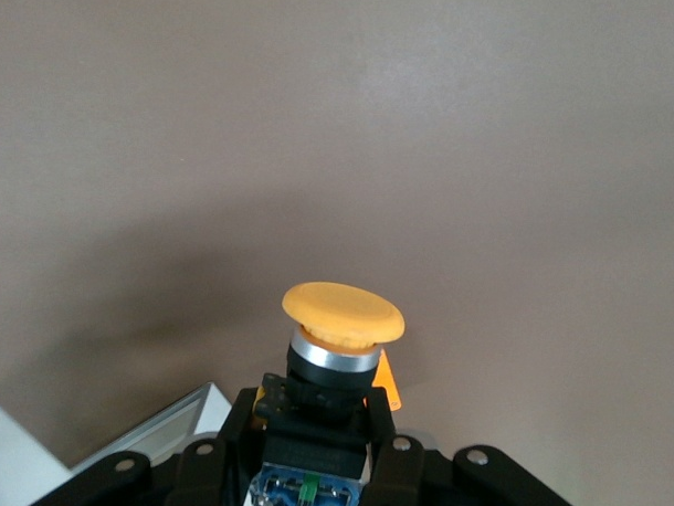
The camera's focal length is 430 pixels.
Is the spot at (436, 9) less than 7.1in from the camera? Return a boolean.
False
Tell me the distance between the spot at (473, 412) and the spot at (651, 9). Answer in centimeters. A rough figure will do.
49cm
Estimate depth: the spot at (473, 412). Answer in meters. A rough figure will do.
0.55m
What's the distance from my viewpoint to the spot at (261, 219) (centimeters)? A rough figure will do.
47cm
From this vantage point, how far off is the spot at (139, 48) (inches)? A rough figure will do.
16in
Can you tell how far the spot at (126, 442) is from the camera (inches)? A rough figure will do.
20in
